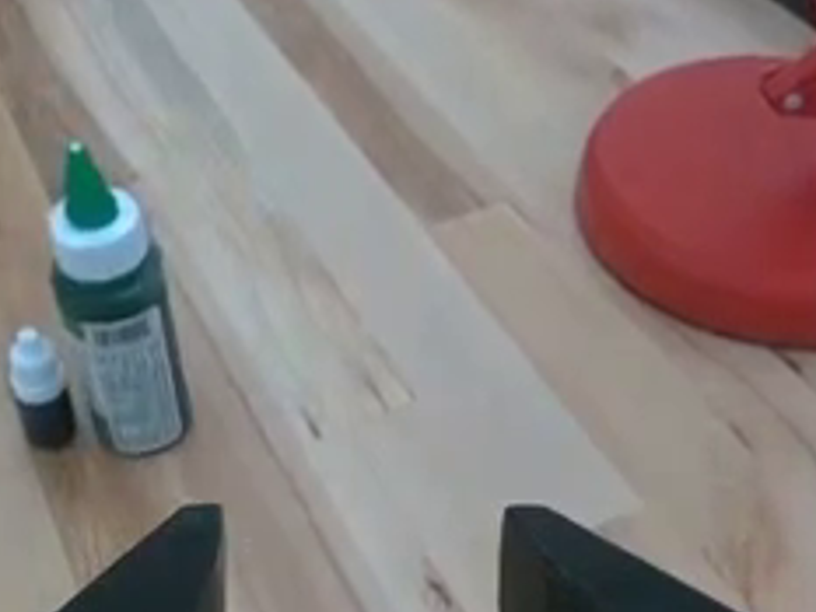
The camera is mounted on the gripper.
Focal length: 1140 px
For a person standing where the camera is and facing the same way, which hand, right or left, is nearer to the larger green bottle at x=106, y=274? Left.
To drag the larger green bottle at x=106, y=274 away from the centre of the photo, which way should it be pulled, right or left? Left.
